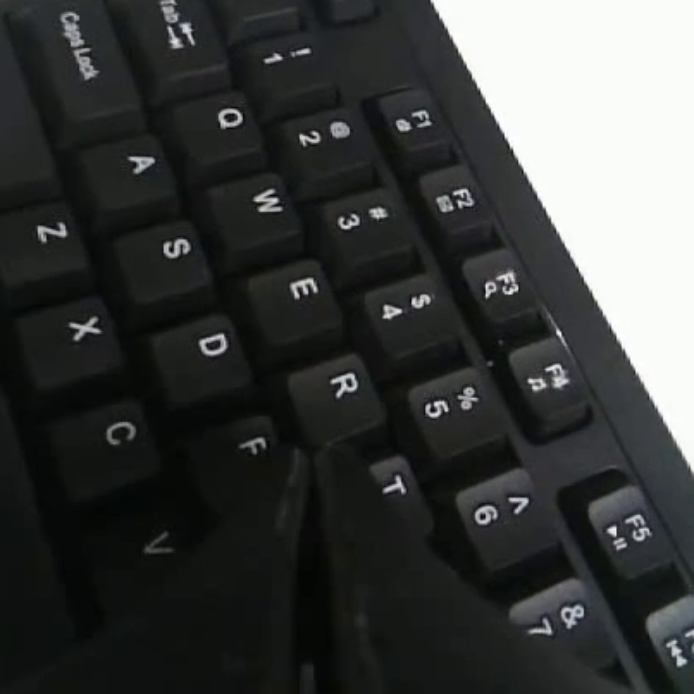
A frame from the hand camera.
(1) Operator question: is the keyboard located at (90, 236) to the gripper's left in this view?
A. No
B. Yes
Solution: B.
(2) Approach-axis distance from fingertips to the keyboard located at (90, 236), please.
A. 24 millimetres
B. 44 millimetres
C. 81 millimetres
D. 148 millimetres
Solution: B.
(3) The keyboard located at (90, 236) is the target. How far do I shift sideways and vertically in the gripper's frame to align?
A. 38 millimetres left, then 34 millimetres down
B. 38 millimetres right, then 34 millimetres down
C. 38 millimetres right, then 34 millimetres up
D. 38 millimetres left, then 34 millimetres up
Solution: D.
